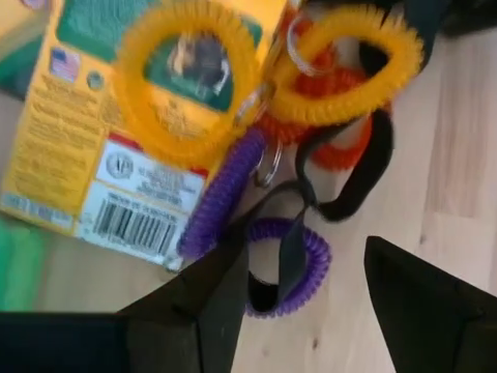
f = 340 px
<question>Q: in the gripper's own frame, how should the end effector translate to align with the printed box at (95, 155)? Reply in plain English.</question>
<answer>Aligning the claw with the printed box at (95, 155) in the gripper's own frame takes 7.3 centimetres to the left and 2.7 centimetres up.</answer>
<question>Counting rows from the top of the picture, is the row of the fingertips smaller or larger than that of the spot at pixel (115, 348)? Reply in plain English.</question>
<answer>The row number is smaller for the fingertips.</answer>
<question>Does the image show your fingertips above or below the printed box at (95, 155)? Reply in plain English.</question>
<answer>In the image, the fingertips are below the printed box at (95, 155).</answer>
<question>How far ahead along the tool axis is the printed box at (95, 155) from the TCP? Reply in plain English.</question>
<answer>Ignoring sideways offset, the printed box at (95, 155) is ahead of the fingertips along the tool axis by 1.9 centimetres.</answer>
